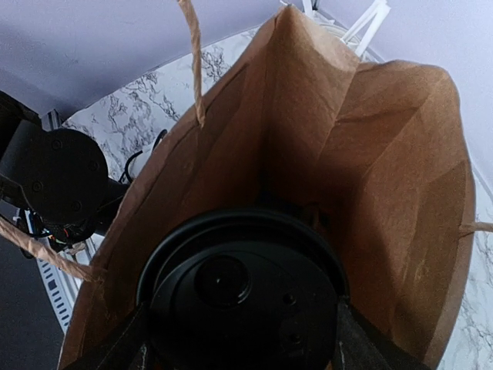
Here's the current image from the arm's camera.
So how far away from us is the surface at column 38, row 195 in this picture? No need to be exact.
Its depth is about 12cm.
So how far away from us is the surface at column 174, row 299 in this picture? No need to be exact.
Its depth is about 9cm.
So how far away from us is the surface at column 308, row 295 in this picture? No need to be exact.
Its depth is about 9cm.
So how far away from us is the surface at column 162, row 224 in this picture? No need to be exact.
Its depth is about 12cm.
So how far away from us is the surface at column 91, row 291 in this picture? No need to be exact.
Its depth is about 9cm.
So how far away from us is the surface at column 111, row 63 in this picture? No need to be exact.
Its depth is about 49cm.
